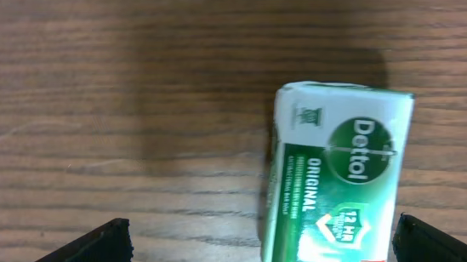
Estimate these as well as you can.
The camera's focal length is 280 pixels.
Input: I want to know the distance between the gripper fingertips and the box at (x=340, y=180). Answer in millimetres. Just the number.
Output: 42
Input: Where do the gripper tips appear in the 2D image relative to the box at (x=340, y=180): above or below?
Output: below
